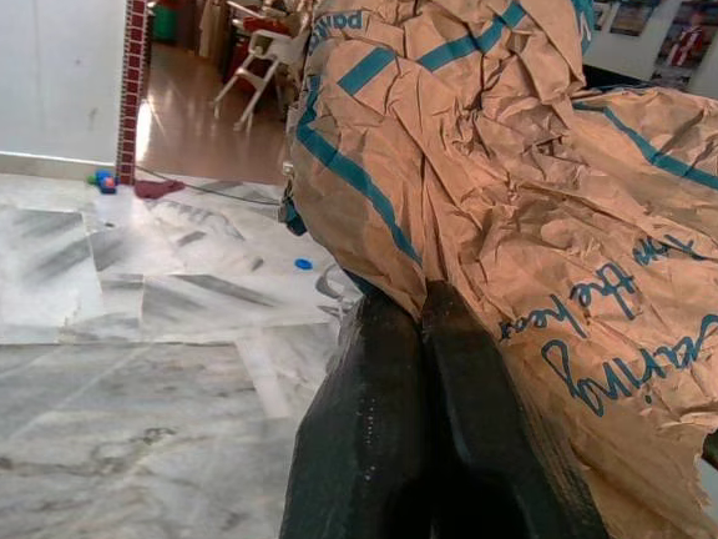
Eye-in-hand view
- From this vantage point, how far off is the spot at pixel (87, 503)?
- 904 millimeters.
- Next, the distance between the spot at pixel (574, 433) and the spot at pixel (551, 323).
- 22 millimeters.
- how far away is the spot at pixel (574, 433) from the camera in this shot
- 101 millimeters.
